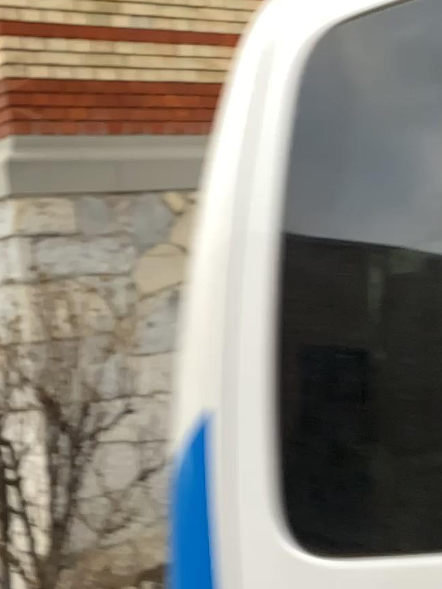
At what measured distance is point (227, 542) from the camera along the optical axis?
3.78 feet

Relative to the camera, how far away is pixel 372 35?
1187mm

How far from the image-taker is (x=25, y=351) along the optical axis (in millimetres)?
3757

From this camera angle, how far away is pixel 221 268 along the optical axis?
1215 millimetres

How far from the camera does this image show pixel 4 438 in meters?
3.73

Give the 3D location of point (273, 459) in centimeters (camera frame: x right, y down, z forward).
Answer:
(5, 17, 113)

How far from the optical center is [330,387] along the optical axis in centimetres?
112

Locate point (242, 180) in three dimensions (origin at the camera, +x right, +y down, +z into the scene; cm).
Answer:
(2, -12, 122)

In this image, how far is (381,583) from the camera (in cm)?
107

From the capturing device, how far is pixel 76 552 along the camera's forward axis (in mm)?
4204

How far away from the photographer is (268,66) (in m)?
1.24

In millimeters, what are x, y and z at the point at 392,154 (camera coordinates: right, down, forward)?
(177, -144, 1137)
